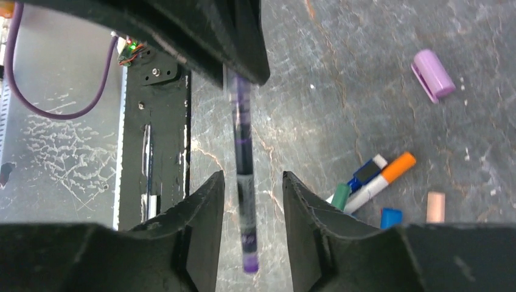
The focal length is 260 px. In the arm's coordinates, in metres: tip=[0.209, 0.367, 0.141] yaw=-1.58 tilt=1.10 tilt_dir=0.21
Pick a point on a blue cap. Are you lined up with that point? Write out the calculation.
Blue cap: at (391, 214)
Going straight down, the gripper lands at: (253, 176)
Offset right in the picture: about 0.074 m
Offset up in the picture: about -0.027 m
Picture right, in the arm's axes = (cos(yaw), sin(yaw)) = (cos(-1.58), sin(-1.58)) = (-0.009, -1.000)
Picture up, in the arm's axes = (-sin(yaw), cos(yaw)) = (1.000, -0.009)
Move = offset right * picture right + offset up * picture up = 0.074 * (-0.009, -1.000) + (-0.027) * (1.000, -0.009) = (-0.028, -0.074) m
Goal = tip + move = (0.209, 0.367) + (-0.028, -0.074) = (0.181, 0.293) m
Distance to move = sqrt((-0.028)^2 + (-0.074)^2) = 0.079 m
Lined up (within 0.02 m)? 0.079 >= 0.02, so no
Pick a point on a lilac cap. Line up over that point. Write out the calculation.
Lilac cap: at (429, 70)
Going straight down, the gripper lands at: (253, 176)
Offset right in the picture: about 0.113 m
Offset up in the picture: about 0.092 m
Picture right, in the arm's axes = (cos(yaw), sin(yaw)) = (cos(-1.58), sin(-1.58)) = (-0.009, -1.000)
Picture up, in the arm's axes = (-sin(yaw), cos(yaw)) = (1.000, -0.009)
Move = offset right * picture right + offset up * picture up = 0.113 * (-0.009, -1.000) + 0.092 * (1.000, -0.009) = (0.091, -0.114) m
Goal = tip + move = (0.209, 0.367) + (0.091, -0.114) = (0.300, 0.253) m
Distance to move = sqrt(0.091^2 + (-0.114)^2) = 0.146 m
Lined up to begin with (within 0.02 m)? 0.146 >= 0.02, so no
